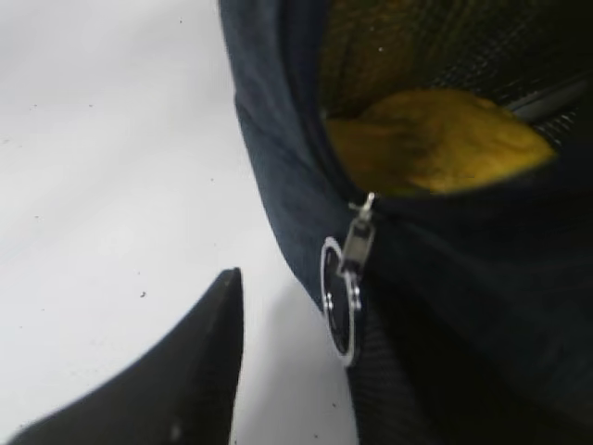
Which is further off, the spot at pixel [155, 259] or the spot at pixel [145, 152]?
The spot at pixel [145, 152]

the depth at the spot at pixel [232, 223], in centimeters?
Approx. 19.7 cm

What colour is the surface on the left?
White with dark specks

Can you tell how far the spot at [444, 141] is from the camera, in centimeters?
Approx. 13.6 cm

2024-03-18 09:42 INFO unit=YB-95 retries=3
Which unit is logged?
YB-95

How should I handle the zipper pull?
Grip its ring between the fingers and pull gently along the line of the zip.

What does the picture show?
A close view of an open dark blue fabric bag with a metal zipper pull and something yellow inside, on a pale speckled surface, with black gripper fingers in front.

